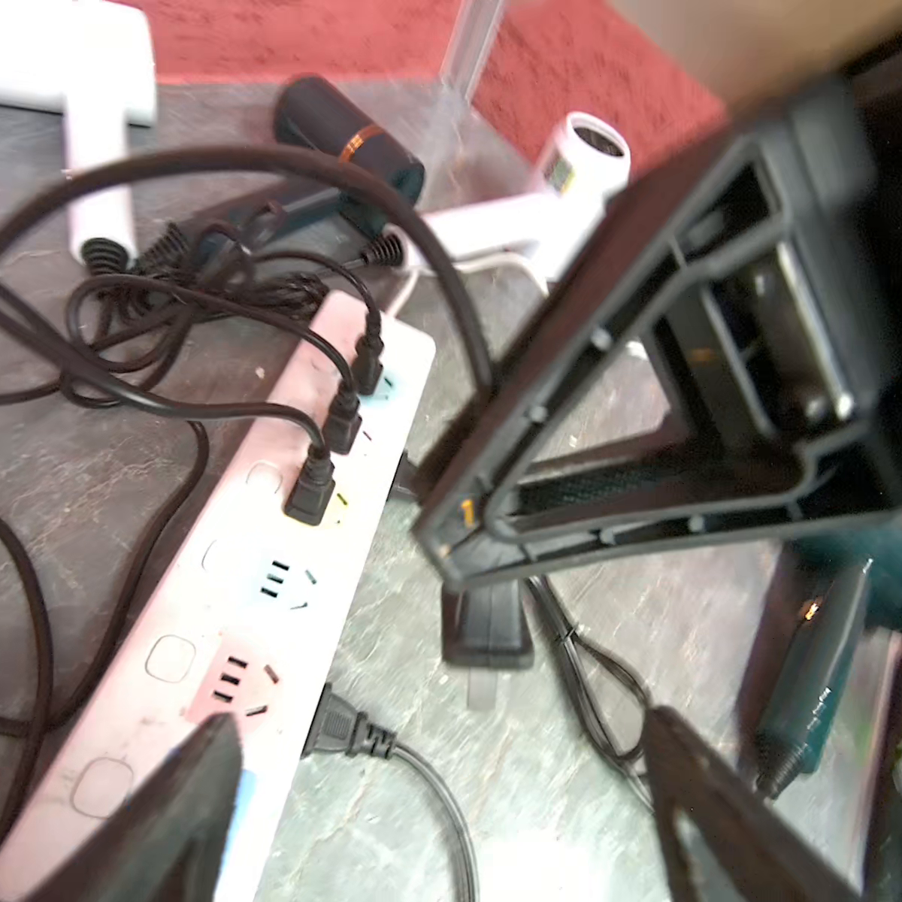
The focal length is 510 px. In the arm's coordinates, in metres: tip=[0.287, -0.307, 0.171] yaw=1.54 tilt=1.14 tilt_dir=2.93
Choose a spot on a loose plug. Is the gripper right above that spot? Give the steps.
Loose plug: pixel (341, 730)
Where the gripper would land: (302, 799)
Gap right in the picture ≈ 0.010 m
Gap up in the picture ≈ 0.022 m
Picture right, in the arm's axes = (cos(yaw), sin(yaw)) = (cos(1.54), sin(1.54)) = (0.031, 1.000)
Picture up, in the arm's axes = (-sin(yaw), cos(yaw)) = (-1.000, 0.031)
Move = gap right · picture right + gap up · picture up = 0.010 · (0.031, 1.000) + 0.022 · (-1.000, 0.031) = (-0.022, 0.011) m
New position = tip + move = (0.287, -0.307) + (-0.022, 0.011) = (0.265, -0.296) m
Distance to move = √((-0.022)² + 0.011²) = 0.025 m
Lined up (within 0.02 m)? 0.025 ≥ 0.02, so no
